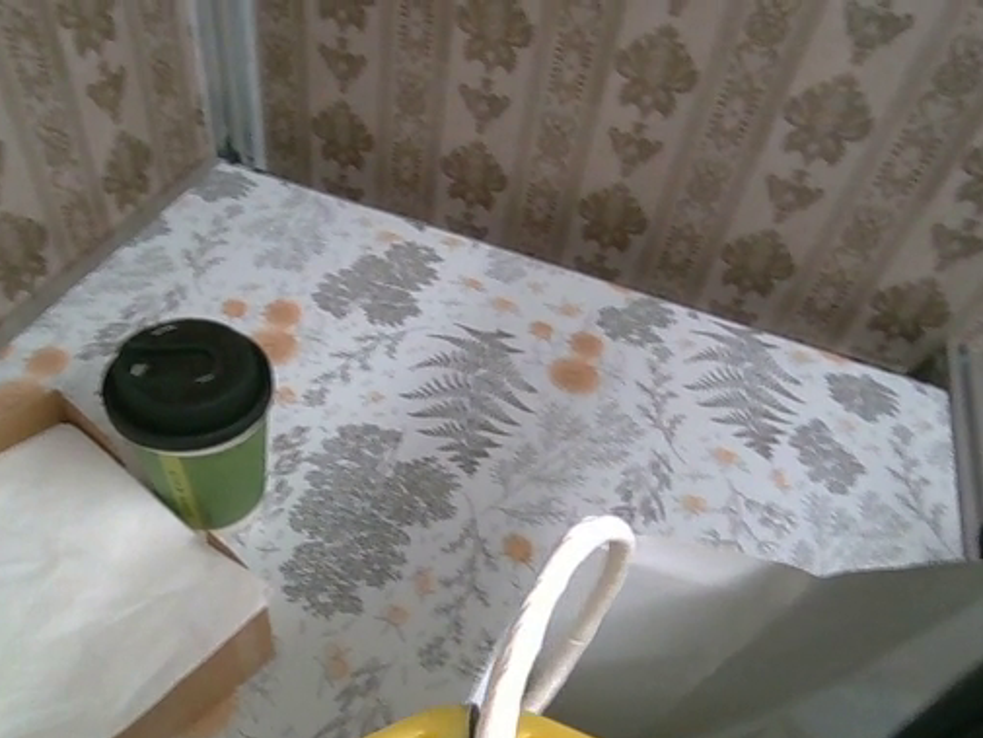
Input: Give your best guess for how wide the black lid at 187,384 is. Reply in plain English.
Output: The physical width of the black lid at 187,384 comes out to 85 mm.
